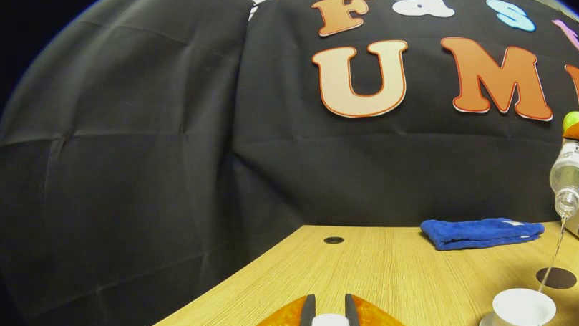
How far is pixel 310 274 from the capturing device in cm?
39.9

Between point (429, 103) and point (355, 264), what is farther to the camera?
point (429, 103)

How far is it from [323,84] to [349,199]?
1.506 ft

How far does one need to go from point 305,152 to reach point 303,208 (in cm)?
21.9

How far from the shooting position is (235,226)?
752 millimetres

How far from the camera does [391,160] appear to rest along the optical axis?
0.66 meters

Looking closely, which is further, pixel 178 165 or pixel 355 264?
pixel 178 165

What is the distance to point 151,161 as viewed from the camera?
0.51 meters

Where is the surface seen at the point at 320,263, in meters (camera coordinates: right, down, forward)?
(0.063, 0.249, 0.454)

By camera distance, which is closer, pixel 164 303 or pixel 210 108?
pixel 164 303

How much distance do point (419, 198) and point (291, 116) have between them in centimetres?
53.0

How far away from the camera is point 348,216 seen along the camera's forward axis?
0.72 m

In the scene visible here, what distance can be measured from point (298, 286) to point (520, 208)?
73.8 cm

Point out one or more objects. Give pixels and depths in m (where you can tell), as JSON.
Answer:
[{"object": "folded blue cloth", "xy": [480, 231], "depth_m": 0.416}, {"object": "wooden table", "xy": [384, 270], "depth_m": 0.384}, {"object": "bottle", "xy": [572, 175]}, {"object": "uncovered white teacup", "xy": [522, 312]}, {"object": "dark round coaster", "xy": [557, 276]}]

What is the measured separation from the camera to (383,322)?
3.40 inches

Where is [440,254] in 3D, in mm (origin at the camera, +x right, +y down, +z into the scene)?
(352, 235, 410)

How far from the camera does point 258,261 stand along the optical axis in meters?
0.47

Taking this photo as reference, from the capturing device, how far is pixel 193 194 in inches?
23.53
